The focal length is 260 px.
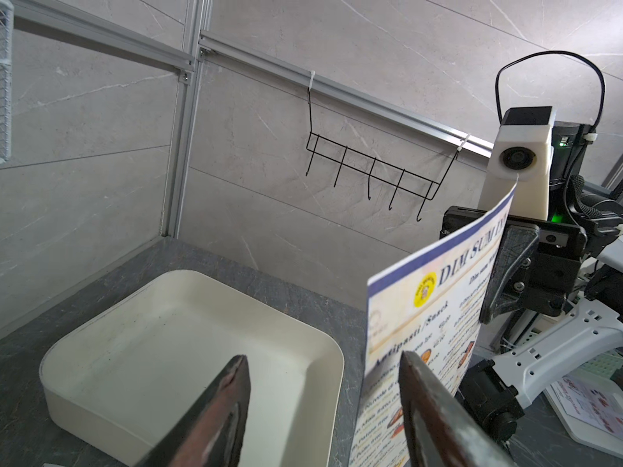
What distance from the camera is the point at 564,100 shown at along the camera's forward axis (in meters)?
0.551

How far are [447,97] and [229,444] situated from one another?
0.703 metres

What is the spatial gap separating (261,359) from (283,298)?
187mm

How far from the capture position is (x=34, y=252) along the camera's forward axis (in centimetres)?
43.3

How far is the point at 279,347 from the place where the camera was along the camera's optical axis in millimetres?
532

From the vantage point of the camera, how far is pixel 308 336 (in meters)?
0.522

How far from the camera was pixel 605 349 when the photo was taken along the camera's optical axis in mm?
380

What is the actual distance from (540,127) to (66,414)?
1.731 ft

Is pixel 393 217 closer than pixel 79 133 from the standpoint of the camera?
No

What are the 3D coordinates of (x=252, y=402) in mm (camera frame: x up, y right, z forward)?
(-250, -93, 429)

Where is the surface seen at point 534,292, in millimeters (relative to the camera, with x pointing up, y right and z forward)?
(-46, 186, 210)

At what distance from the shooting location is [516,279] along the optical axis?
0.664 feet

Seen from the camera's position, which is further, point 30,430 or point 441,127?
point 441,127

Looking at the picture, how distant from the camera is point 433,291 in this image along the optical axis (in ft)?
0.325

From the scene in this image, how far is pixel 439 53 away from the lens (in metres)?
0.556

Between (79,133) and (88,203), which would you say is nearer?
(79,133)

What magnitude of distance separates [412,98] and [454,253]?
60.9cm
